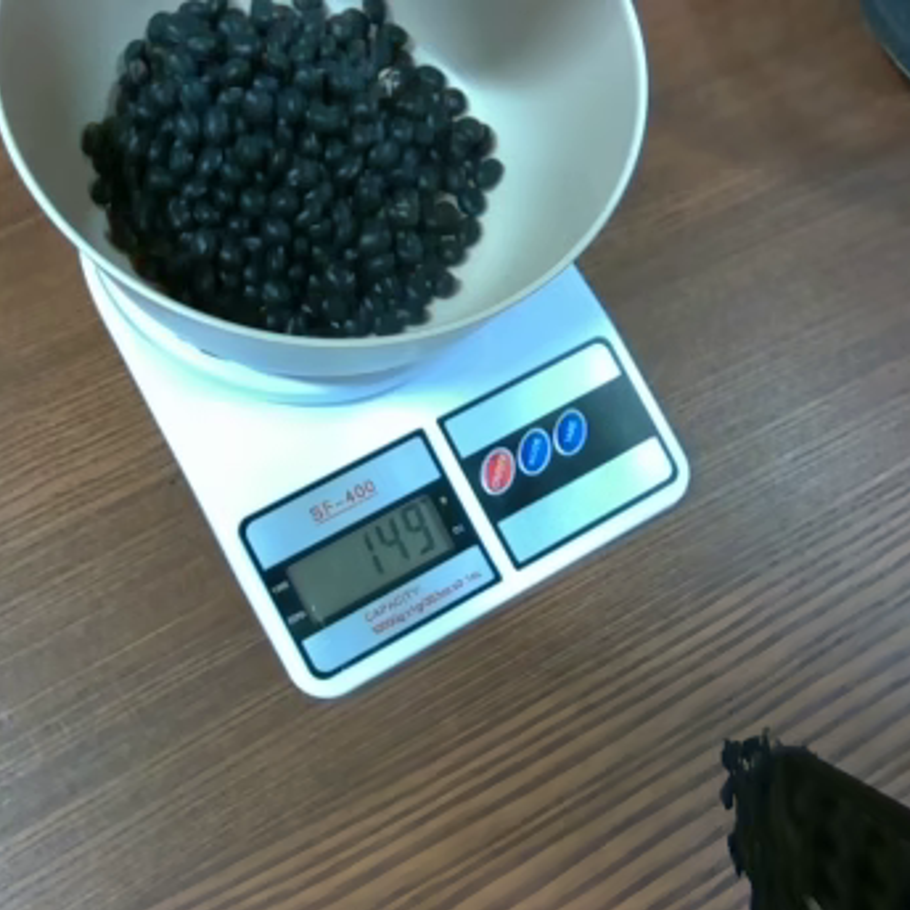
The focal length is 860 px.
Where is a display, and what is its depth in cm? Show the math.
Location: (400, 540)
Endpoints: (300, 597), (439, 521)
Size in the image = √((439 - 300)² + (597 - 521)²) = 158 px
Actual size ≈ 5.0 cm
Distance from the camera = focal length × actual size / size in the image = 860 × 5.0 / 158 = 27.2 cm
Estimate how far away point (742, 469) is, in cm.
31.1
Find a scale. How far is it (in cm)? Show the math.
Location: (408, 490)
Endpoints: (194, 488), (584, 280)
Size in the image = √((584 - 194)² + (488 - 280)²) = 442 px
Actual size ≈ 15.0 cm
Distance from the camera = focal length × actual size / size in the image = 860 × 15.0 / 442 = 29.2 cm
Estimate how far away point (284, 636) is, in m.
0.26
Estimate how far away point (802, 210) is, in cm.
34.1
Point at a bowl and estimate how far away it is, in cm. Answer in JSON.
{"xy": [543, 56], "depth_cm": 26.2}
